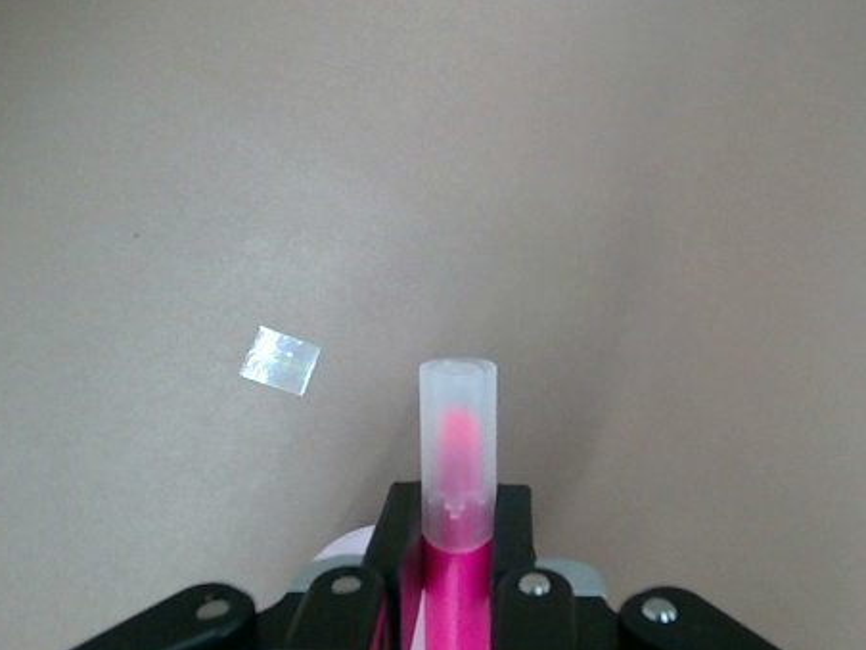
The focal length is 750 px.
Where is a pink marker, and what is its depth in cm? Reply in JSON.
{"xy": [456, 384], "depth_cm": 14.4}
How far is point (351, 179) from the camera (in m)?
0.365
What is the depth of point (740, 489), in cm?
37.9
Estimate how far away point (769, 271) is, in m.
0.407
